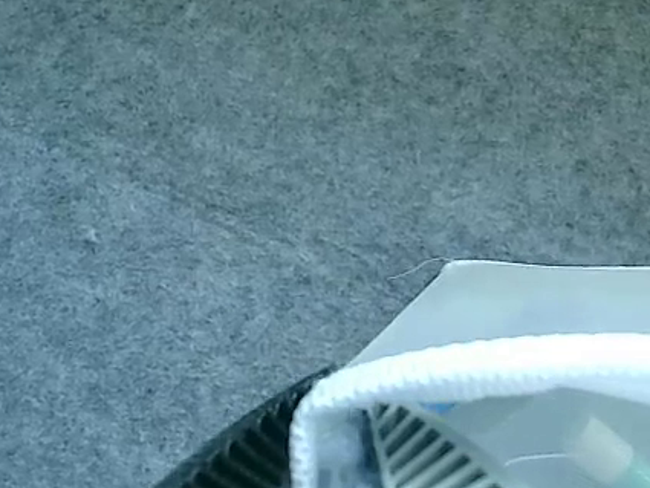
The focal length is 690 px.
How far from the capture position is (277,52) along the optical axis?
31.2 centimetres

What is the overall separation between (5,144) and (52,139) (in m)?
0.020

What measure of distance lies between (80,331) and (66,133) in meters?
0.084

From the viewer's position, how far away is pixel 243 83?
1.013 ft

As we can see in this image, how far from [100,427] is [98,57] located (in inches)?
6.18

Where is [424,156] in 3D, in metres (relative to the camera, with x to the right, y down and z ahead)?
(0.043, -0.038, 0.302)

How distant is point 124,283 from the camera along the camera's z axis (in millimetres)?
291

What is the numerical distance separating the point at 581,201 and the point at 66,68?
230 mm

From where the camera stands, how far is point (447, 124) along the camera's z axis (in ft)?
0.999

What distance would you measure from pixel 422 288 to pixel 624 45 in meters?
0.145

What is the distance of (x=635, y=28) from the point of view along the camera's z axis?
313 millimetres

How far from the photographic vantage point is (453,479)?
96mm

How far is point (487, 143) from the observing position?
0.993 ft

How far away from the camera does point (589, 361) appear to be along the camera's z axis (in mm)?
86

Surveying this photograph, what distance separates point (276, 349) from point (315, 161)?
3.24 inches

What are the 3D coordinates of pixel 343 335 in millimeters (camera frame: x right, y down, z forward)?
(8, 38, 285)

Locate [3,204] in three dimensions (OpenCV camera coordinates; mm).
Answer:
(-133, -16, 298)

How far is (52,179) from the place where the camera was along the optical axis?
300 mm

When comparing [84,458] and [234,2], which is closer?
[84,458]
